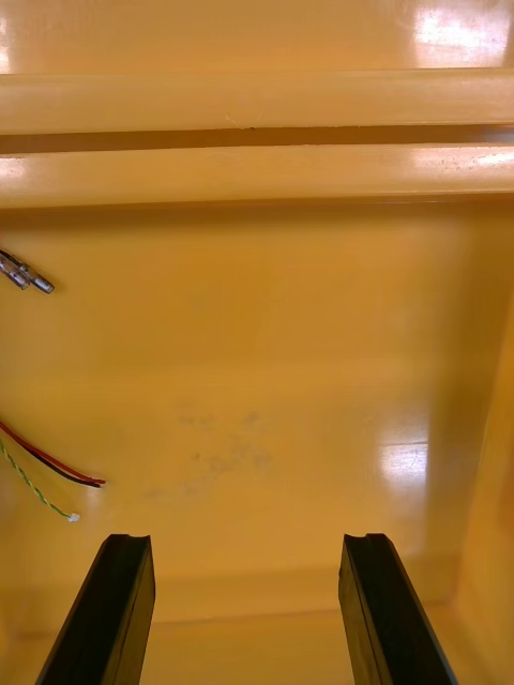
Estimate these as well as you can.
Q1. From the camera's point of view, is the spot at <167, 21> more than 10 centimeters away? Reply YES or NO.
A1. YES

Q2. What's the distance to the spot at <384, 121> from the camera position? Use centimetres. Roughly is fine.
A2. Close to 13 centimeters.

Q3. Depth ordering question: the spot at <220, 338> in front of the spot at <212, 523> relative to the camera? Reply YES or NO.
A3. YES

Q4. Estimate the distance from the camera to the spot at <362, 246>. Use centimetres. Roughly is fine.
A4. Estimated at 20 centimeters.

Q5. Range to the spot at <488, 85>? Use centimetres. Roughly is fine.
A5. Its depth is about 13 centimeters.

